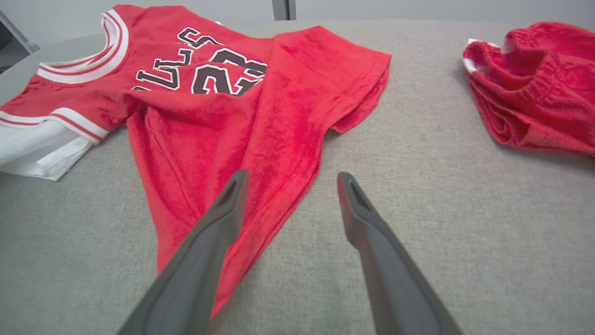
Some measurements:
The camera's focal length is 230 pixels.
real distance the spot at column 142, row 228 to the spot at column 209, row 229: 142 millimeters.
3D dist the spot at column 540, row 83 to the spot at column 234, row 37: 303 millimeters.
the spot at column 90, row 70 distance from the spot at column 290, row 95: 260 millimeters.
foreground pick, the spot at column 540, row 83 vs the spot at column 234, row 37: The spot at column 540, row 83.
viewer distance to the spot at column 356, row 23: 348 millimeters.
